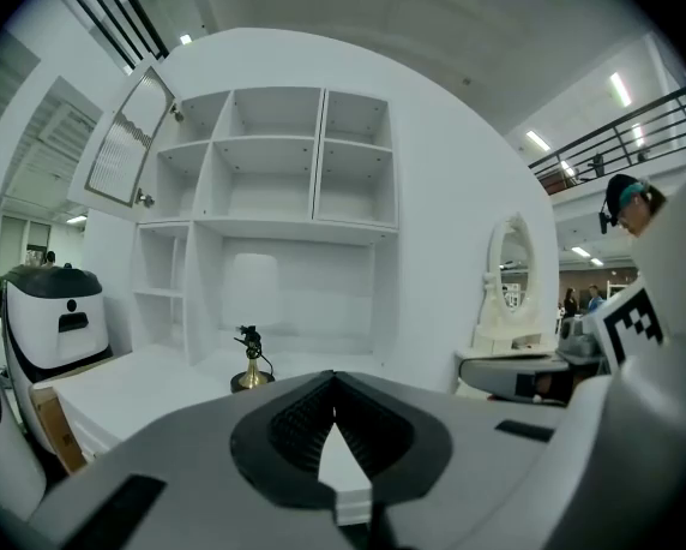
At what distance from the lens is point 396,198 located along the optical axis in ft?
1.919

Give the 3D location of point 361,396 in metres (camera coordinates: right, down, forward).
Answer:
(0.009, 0.058, 0.076)

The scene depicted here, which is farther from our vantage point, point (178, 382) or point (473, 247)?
point (473, 247)

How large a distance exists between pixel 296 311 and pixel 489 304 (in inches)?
41.07

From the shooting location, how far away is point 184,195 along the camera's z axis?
67.5 centimetres

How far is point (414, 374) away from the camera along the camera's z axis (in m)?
0.833

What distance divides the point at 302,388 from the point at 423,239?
0.904 meters

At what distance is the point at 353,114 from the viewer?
0.691m

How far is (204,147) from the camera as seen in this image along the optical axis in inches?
19.96

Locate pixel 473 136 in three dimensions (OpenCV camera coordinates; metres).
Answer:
(0.920, -0.972, 0.947)

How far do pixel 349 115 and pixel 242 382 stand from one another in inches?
44.50

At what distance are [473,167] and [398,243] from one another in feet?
3.037

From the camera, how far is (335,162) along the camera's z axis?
678mm

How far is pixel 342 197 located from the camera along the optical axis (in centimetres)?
79.6

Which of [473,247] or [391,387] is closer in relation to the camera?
[391,387]

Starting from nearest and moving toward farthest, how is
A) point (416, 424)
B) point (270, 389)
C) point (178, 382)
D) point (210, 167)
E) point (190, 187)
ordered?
1. point (416, 424)
2. point (270, 389)
3. point (178, 382)
4. point (210, 167)
5. point (190, 187)

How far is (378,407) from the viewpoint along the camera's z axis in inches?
2.55

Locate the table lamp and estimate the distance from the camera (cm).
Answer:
[252,364], 43.5 cm
